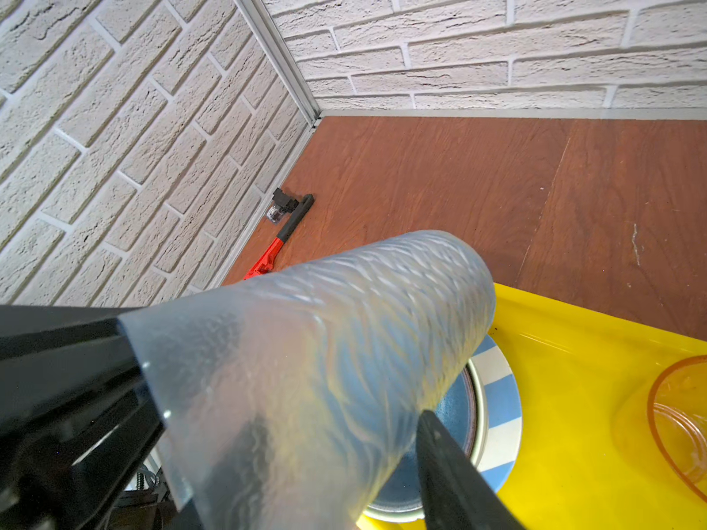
Q1. Should the end effector go left or right so it's aligned with the blue-and-white striped plate at pixel 501,448?
A1. right

Q2. Find the gripper-frame vertical offset from the pointing axis to the blue-and-white striped plate at pixel 501,448. [mm]
A2. 188 mm down

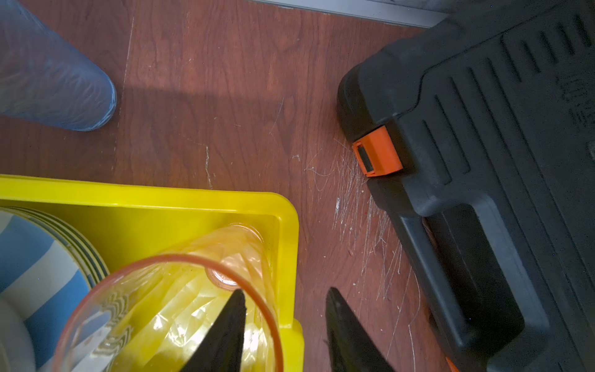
Q3. Should the end effector go left or right so it's aligned with the blue-white striped plate at pixel 44,285?
A3. left

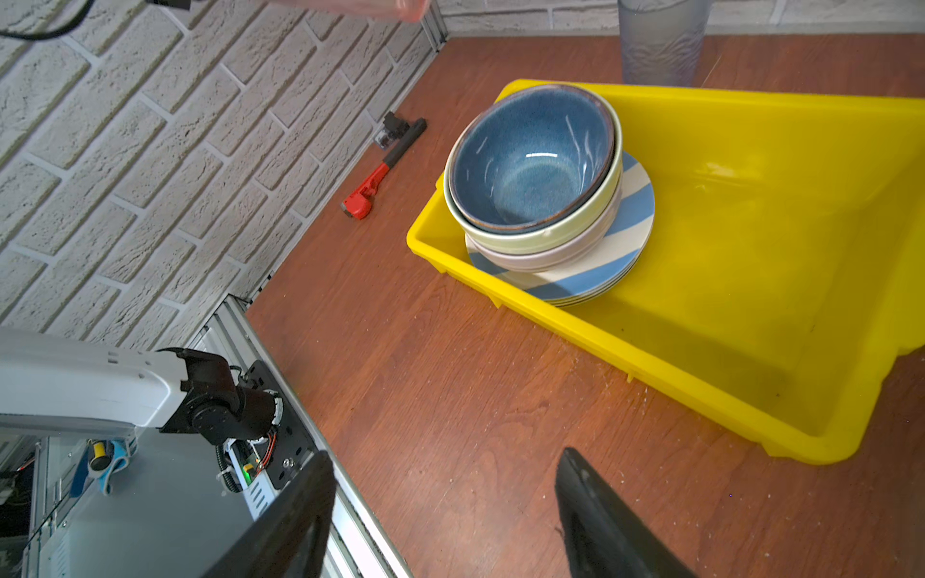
Q4. Should the end effector go left or right so it's aligned with the blue bowl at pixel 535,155?
A4. right

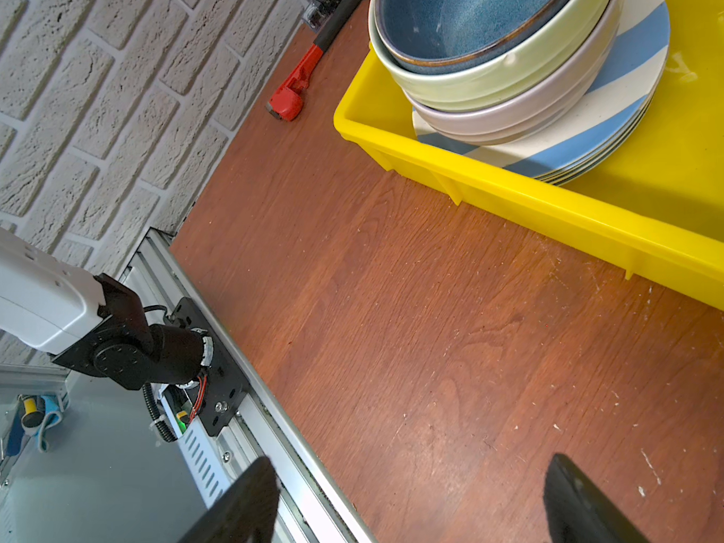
Q5. Should the end effector go left or right so it's aligned with the blue bowl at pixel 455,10?
A5. right

